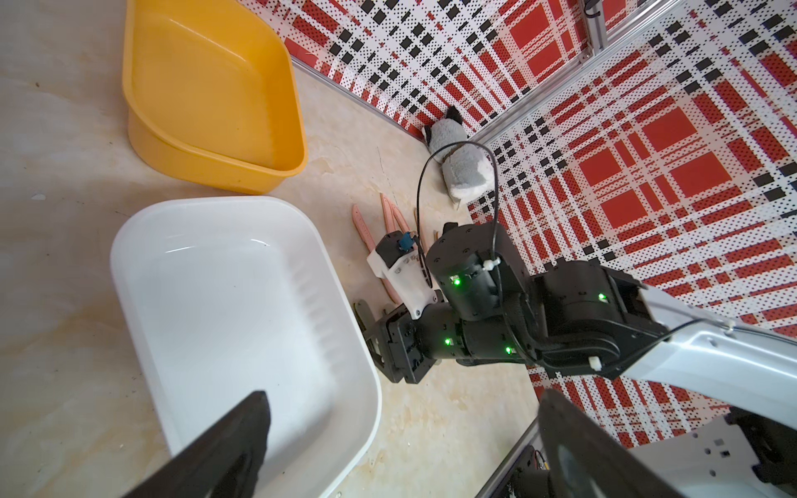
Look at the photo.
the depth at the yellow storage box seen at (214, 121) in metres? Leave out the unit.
0.338

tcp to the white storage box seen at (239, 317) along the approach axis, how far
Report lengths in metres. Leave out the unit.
0.154

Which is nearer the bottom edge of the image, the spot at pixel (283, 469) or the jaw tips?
the spot at pixel (283, 469)

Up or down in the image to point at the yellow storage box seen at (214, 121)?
up

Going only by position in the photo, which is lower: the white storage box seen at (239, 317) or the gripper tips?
the gripper tips

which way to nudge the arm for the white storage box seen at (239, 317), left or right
left

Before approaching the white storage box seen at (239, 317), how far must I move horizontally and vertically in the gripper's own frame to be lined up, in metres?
left by 0.161, then down by 0.095

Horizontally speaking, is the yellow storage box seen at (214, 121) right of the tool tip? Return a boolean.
false

